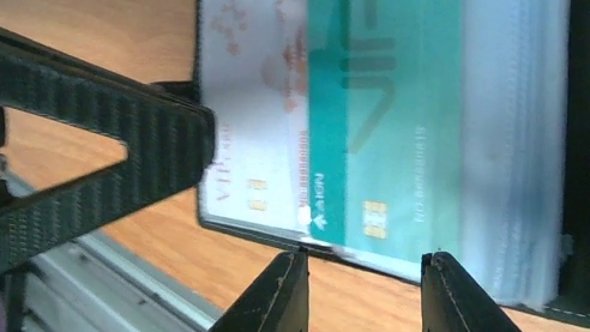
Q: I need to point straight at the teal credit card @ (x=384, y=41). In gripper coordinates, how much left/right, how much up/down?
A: In the gripper's own frame, pointing the fingers straight at the teal credit card @ (x=384, y=41) calls for a shift of 6 millimetres right and 30 millimetres up.
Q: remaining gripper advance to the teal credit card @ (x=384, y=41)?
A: The forward distance from the fingertips along the approach axis to the teal credit card @ (x=384, y=41) is 62 millimetres.
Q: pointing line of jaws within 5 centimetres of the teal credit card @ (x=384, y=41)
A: yes
